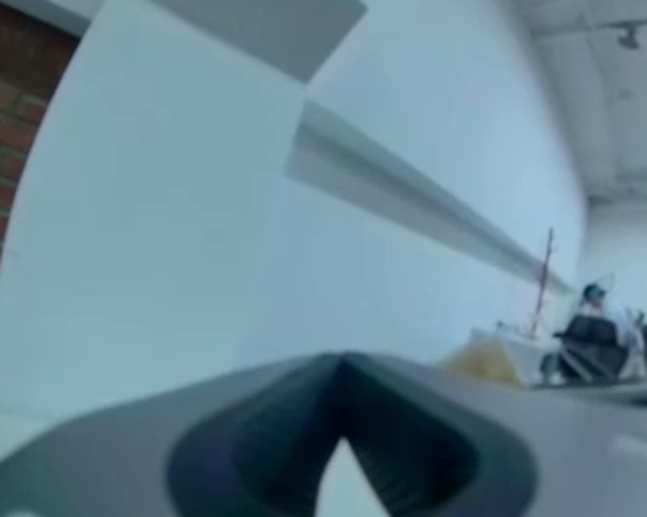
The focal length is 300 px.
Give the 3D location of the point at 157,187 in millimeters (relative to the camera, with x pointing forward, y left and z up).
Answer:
(433, 258, 103)

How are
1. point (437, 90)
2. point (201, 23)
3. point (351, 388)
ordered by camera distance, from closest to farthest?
point (351, 388) → point (201, 23) → point (437, 90)

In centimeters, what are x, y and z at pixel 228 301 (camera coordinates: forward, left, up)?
(54.0, 16.8, -7.8)

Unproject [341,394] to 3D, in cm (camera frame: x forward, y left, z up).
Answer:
(11.2, -0.6, -5.1)

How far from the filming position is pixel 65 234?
14.48 inches

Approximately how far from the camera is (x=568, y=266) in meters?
2.856

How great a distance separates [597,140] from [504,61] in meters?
2.530

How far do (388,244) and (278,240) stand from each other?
1.407 ft

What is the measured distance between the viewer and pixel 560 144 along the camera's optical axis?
2.215 m

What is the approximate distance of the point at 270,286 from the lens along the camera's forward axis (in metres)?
0.783

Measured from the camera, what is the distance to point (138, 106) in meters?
0.389

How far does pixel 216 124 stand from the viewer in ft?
1.529

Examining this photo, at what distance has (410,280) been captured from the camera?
1.158 metres

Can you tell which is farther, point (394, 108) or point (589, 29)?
point (589, 29)

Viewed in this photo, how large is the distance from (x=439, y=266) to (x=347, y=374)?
126.5 cm

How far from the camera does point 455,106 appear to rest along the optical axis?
0.964m

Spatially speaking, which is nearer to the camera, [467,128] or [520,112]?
[467,128]

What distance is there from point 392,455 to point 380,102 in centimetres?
79.9

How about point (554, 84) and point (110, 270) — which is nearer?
point (110, 270)

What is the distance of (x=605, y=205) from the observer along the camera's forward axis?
3.665 metres

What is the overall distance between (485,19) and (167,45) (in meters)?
1.530

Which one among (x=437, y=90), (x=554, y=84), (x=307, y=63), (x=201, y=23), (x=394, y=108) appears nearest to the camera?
(x=201, y=23)

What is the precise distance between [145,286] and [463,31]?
1398 millimetres
